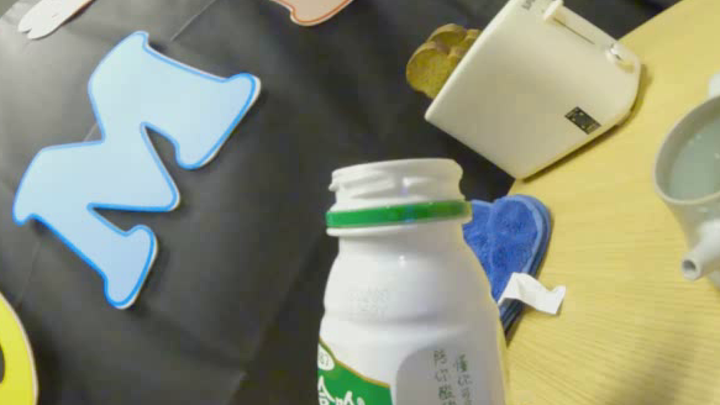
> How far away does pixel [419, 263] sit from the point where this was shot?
It's 8.8cm away.
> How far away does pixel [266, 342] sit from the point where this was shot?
It's 41.8cm away.
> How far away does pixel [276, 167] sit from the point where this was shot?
It's 45.9cm away.
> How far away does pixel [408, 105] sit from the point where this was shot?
It's 49.6cm away.
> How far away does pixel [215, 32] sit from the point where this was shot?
It's 49.7cm away.
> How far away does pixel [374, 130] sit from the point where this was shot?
It's 48.3cm away.
